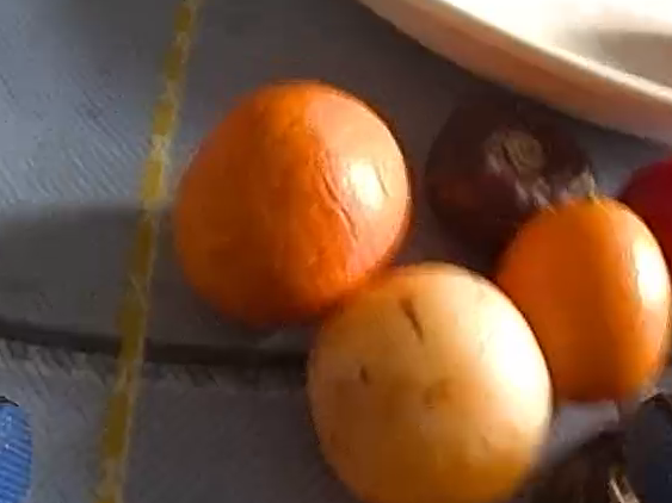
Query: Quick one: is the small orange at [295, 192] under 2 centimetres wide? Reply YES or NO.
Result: NO.
